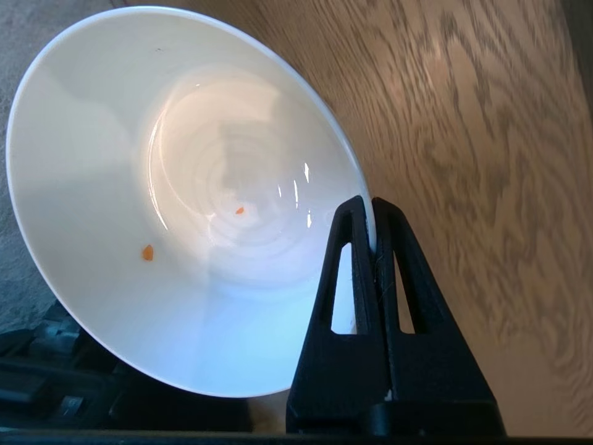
nearer the camera, the point at (569, 205) or the dish at pixel (175, 197):
the dish at pixel (175, 197)
nearer the camera, the point at (394, 170) or the point at (499, 357):
the point at (394, 170)
nearer the camera, the point at (555, 345) or the point at (238, 125):
the point at (238, 125)
sensor-to-point at (51, 223) distance:
15.2 centimeters
